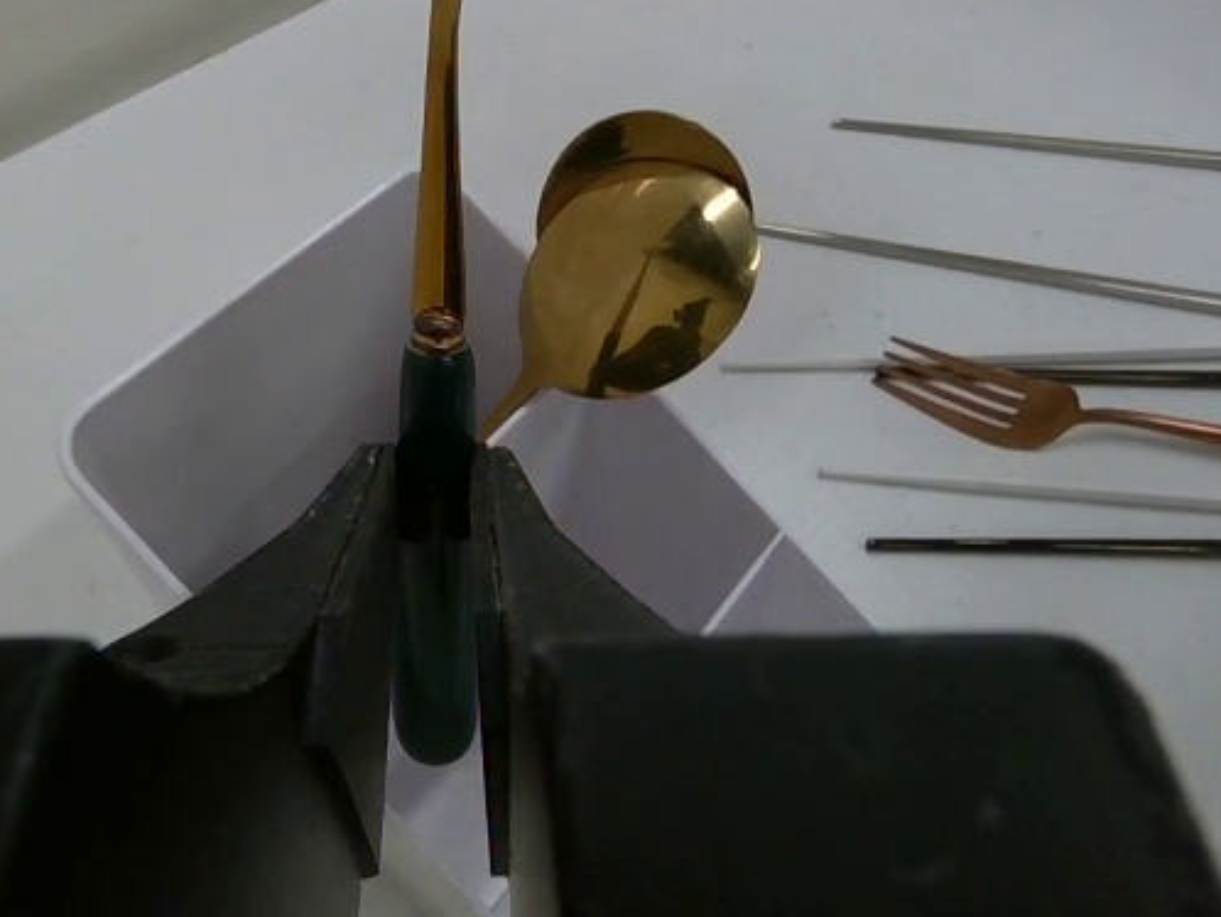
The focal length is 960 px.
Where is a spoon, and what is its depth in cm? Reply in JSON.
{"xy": [641, 275], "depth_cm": 17.1}
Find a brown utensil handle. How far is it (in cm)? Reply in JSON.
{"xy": [1207, 432], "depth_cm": 31.0}
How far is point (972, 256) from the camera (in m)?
0.365
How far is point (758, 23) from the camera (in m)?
0.463
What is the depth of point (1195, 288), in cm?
35.6
